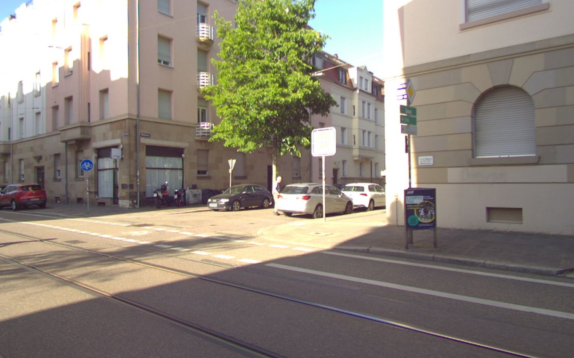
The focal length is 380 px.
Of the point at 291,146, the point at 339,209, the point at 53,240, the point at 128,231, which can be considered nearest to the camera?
the point at 53,240

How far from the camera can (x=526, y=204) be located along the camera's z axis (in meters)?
10.2

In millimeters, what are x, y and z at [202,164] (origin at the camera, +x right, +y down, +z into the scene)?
(-5819, -933, 25842)

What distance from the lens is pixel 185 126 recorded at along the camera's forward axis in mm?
24450

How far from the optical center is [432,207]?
8.47 meters

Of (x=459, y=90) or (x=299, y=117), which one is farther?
(x=299, y=117)

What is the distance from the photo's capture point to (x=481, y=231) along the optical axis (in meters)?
10.3

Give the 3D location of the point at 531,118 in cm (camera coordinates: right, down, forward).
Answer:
(619, -151, 1038)

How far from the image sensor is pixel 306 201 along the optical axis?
618 inches

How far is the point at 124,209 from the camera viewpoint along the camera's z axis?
20.7m

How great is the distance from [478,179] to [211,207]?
13090 mm

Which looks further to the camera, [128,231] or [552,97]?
[128,231]

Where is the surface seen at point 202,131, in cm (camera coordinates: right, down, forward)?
(-568, -310, 2496)

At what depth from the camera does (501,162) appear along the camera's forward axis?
1047cm

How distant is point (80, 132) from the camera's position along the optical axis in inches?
919

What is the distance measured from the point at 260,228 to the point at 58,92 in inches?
878

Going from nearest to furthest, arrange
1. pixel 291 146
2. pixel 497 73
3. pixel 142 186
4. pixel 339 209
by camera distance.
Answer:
pixel 497 73 → pixel 339 209 → pixel 142 186 → pixel 291 146

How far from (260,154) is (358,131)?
54.7ft

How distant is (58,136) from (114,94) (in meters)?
8.49

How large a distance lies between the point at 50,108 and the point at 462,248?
29412mm

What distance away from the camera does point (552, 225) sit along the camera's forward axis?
9878 mm

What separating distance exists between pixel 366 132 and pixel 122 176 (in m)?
30.7
